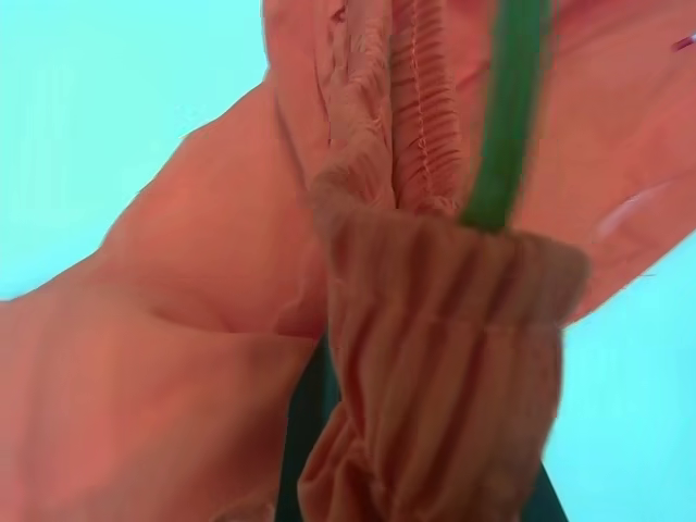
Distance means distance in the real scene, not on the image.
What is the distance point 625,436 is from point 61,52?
339mm

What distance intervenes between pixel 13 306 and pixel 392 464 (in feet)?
0.547

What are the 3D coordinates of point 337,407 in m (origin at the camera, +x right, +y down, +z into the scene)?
(-0.002, 0.023, 0.069)

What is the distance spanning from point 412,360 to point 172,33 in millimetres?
246

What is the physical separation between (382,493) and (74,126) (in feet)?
0.830

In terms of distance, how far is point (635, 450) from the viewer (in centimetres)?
15.4

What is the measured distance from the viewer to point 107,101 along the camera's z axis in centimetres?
23.1

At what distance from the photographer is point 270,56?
0.163 meters

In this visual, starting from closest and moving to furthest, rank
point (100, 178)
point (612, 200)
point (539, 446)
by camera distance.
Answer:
1. point (539, 446)
2. point (612, 200)
3. point (100, 178)

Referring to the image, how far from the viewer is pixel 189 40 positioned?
230 millimetres

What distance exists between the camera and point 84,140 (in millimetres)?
227

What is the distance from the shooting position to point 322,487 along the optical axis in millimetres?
61

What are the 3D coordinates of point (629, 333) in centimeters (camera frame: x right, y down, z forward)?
(10.7, 2.7, 16.3)

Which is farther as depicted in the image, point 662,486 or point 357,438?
point 662,486

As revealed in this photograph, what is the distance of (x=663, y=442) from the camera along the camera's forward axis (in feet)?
0.502

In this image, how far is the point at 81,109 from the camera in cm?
23.3

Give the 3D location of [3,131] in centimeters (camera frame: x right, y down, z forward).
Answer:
(-19.5, -7.4, 23.7)

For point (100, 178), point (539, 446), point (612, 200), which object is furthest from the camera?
point (100, 178)

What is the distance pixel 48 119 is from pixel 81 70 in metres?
0.034

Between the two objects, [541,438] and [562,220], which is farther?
[562,220]

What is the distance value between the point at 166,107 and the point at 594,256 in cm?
20.9

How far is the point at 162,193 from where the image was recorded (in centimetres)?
16.2

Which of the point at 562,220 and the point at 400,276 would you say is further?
the point at 562,220
